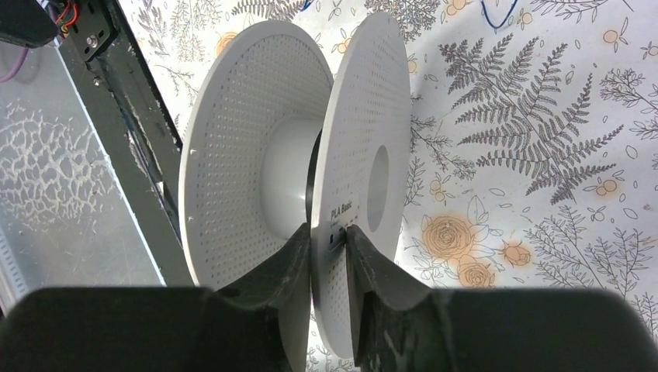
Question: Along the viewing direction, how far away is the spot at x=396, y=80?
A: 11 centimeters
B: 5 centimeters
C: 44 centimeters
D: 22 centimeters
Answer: D

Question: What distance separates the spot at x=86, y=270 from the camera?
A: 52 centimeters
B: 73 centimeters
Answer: A

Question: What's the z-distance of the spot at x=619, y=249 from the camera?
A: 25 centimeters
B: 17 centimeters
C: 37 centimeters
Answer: A

